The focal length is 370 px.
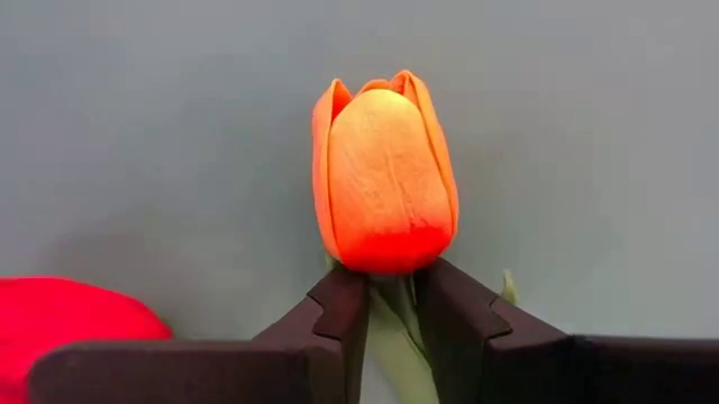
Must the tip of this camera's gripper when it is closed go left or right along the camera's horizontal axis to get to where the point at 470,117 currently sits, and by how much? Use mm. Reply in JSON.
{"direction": "right", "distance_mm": 21}

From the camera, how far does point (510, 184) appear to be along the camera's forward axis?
110 mm

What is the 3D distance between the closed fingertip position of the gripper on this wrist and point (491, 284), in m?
0.034

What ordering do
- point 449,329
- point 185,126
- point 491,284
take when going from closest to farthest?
point 449,329 → point 185,126 → point 491,284

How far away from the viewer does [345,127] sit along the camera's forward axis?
0.076 m

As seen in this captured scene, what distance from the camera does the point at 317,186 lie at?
0.080 metres

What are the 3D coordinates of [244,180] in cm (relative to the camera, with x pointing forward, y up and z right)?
(10.1, 0.7, -3.3)

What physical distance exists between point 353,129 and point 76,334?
0.248 ft

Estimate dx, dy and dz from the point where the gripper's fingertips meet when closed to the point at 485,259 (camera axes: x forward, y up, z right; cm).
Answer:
(0.6, 0.2, 2.9)

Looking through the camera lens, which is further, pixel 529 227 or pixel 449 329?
pixel 529 227

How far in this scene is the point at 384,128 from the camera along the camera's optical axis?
0.244 ft

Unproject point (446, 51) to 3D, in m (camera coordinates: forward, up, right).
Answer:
(0.098, 0.042, 0.023)

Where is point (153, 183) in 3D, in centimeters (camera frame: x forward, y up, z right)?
(9.8, 0.6, -5.7)

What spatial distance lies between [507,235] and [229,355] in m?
0.099

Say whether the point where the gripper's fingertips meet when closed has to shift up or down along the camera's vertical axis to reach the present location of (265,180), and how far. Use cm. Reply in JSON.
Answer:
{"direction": "up", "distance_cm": 2.6}

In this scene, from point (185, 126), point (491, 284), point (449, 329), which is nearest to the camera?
point (449, 329)

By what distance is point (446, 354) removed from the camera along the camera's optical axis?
75 millimetres

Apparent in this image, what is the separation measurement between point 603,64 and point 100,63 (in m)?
0.136

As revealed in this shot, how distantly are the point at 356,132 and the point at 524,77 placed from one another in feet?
0.191

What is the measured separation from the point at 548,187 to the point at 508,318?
0.202 ft

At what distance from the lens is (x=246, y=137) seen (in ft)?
0.321

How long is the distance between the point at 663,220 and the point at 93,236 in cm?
17.5

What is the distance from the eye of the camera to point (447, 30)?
0.097 metres

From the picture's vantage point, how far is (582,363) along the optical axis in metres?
0.037

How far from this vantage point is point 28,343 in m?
0.076

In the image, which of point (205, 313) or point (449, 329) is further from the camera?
point (205, 313)
